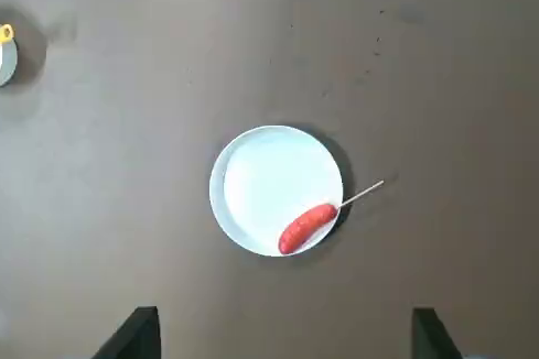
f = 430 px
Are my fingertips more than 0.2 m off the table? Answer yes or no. Yes.
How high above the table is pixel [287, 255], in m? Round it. Approx. 0.00 m.
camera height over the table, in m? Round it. Approx. 0.59 m.
